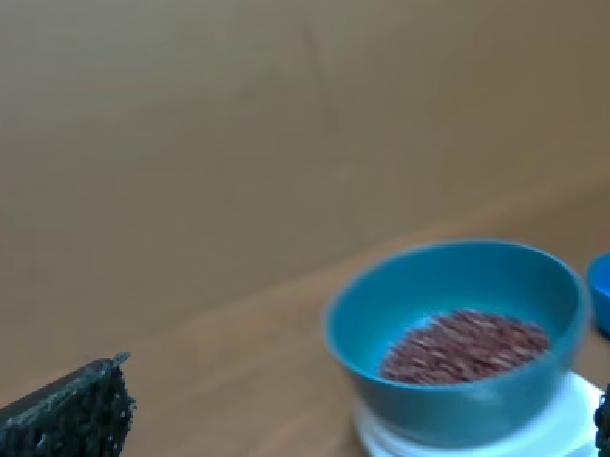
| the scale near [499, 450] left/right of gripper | Right |
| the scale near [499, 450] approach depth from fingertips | 13.4 cm |
